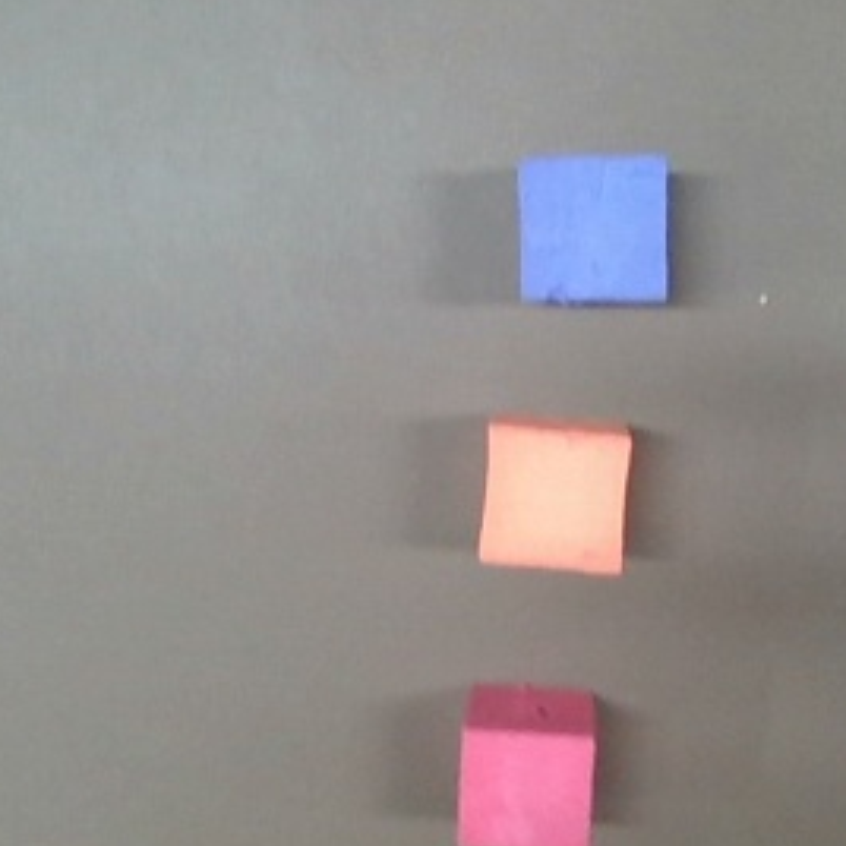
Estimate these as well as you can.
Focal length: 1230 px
Q: What depth does the camera see the orange block at, in cm? A rough figure will do.
A: 53
Q: Set the gripper width for the orange block: how wide is it, in cm? A rough figure will do.
A: 6
